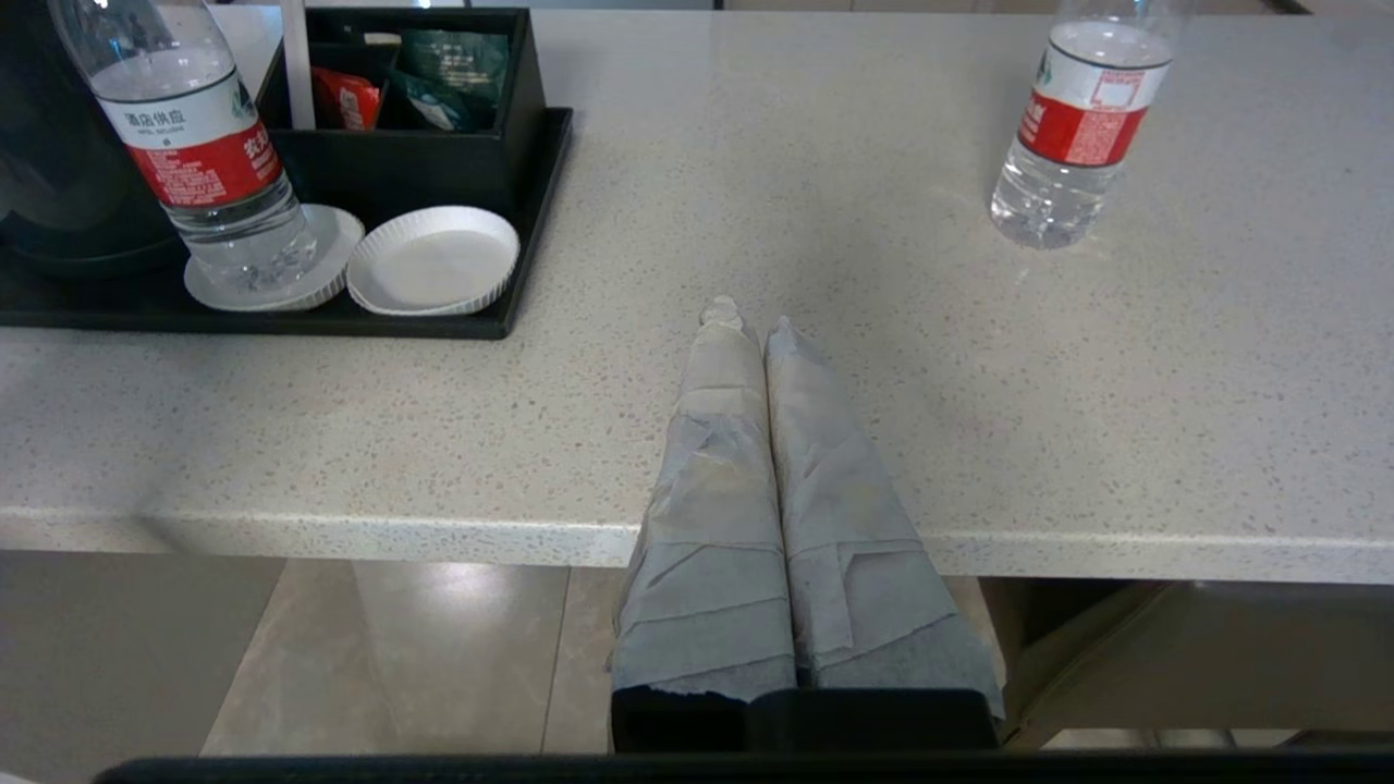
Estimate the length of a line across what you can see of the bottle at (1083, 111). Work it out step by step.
Real size ≈ 6.1 cm
Edges: (1032, 90), (1133, 133)
Apparent size = √((1133 - 1032)² + (133 - 90)²) = 110 px
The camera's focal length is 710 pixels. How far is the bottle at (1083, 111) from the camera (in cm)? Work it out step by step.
Distance from the camera = focal length × real size / apparent size = 710 × 6.1 / 110 = 39.4 cm
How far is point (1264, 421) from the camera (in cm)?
34.8
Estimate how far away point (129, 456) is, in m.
0.351
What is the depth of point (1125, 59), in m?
0.359
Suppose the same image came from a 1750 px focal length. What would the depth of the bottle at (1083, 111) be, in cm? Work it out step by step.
Distance from the camera = focal length × real size / apparent size = 1750 × 6.1 / 110 = 97.0 cm
